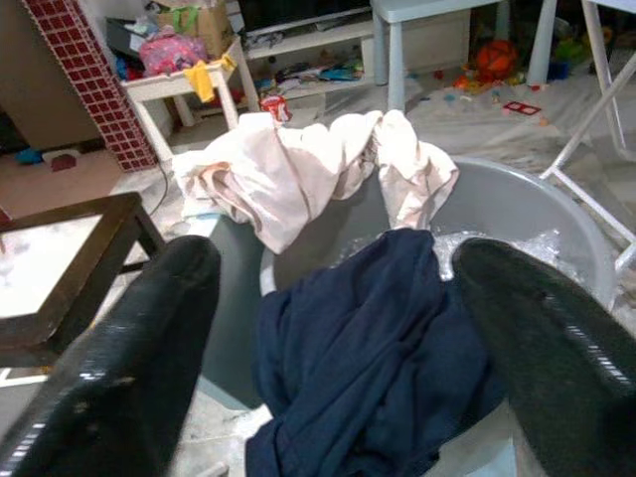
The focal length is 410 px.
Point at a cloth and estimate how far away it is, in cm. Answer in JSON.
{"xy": [268, 174], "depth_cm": 40.9}
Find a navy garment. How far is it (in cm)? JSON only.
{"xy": [374, 368], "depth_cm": 27.7}
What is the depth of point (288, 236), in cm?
42.2
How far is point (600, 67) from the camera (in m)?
0.99
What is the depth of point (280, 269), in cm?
41.9
